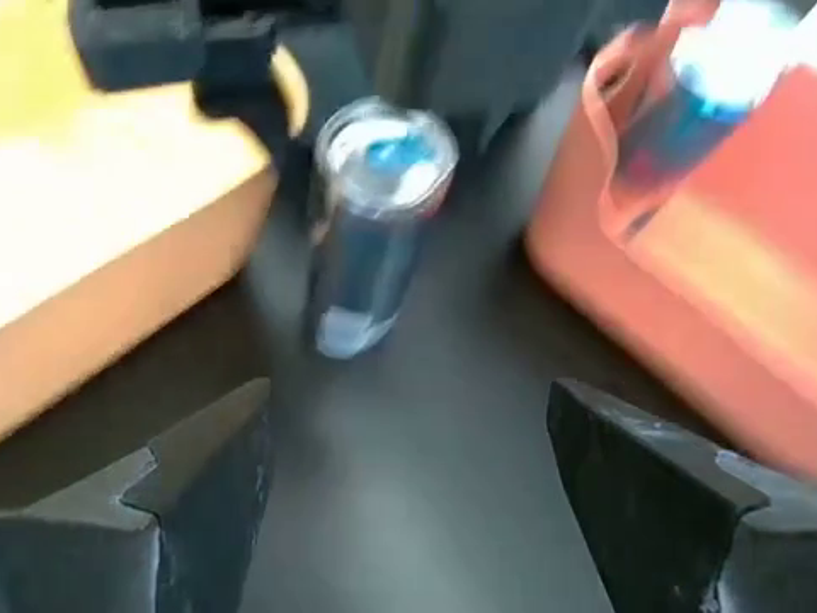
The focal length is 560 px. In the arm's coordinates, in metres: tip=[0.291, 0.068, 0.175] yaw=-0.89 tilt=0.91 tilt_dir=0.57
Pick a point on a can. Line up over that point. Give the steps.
Can: pixel (729, 57)
Going straight down, the gripper lands at: (329, 545)
Error right in the image ≈ 0.193 m
Error up in the image ≈ 0.226 m
Image right, in the arm's axes = (cos(yaw), sin(yaw)) = (cos(-0.89), sin(-0.89)) = (0.629, -0.777)
Image up, in the arm's axes = (-sin(yaw), cos(yaw)) = (0.777, 0.629)
Move = error right · image right + error up · image up = 0.193 · (0.629, -0.777) + 0.226 · (0.777, 0.629) = (0.297, -0.008) m
New position = tip + move = (0.291, 0.068) + (0.297, -0.008) = (0.588, 0.060) m
Distance to move = √(0.297² + (-0.008)²) = 0.297 m
Lined up before moving (within 0.02 m)? 0.297 ≥ 0.02, so no
